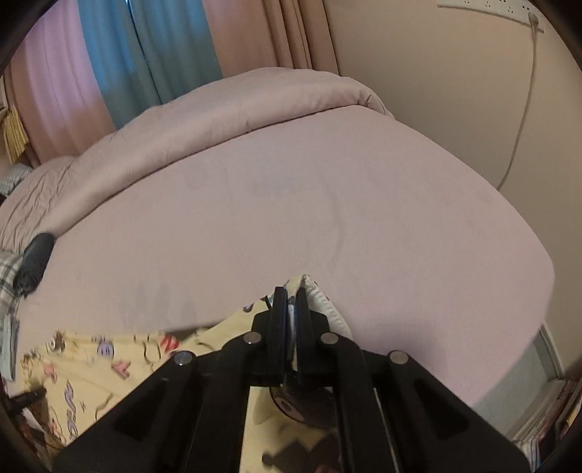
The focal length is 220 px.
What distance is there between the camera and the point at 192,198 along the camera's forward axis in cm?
37.1

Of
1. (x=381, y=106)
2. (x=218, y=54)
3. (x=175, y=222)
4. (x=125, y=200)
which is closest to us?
(x=175, y=222)

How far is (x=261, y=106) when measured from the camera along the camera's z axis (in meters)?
0.49

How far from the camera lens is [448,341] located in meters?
0.15

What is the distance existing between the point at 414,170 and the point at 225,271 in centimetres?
30.9

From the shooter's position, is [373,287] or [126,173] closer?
[373,287]

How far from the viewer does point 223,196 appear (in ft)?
1.15

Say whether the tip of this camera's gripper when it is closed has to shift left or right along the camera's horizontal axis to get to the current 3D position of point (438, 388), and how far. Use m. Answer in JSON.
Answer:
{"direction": "right", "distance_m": 0.045}

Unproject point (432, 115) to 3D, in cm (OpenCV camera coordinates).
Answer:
(52.5, -46.2, 61.6)

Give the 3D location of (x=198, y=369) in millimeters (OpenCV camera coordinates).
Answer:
(-33, 46, 64)

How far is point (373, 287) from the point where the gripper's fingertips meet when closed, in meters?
0.10

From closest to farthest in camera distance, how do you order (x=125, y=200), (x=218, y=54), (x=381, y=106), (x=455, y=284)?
(x=455, y=284) < (x=125, y=200) < (x=381, y=106) < (x=218, y=54)

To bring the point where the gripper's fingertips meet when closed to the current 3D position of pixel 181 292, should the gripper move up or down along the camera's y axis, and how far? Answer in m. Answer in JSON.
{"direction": "down", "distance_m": 0.028}

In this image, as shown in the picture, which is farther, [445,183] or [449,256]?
[445,183]

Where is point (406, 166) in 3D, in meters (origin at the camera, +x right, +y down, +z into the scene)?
(0.183, -0.115, 0.309)

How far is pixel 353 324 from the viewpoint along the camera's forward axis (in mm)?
182

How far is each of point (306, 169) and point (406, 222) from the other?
184 millimetres

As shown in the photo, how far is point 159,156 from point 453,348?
67.4cm

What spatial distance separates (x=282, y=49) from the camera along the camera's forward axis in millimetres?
925

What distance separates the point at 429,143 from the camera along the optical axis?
34.4 cm

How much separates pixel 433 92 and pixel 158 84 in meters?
1.31

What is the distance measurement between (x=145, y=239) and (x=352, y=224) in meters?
0.33

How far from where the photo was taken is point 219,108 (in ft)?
1.63

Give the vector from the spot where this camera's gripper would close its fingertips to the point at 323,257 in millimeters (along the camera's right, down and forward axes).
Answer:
(33, -17, 106)

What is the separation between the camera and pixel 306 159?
37.3cm

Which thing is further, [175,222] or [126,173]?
[126,173]

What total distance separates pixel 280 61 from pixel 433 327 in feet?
4.56
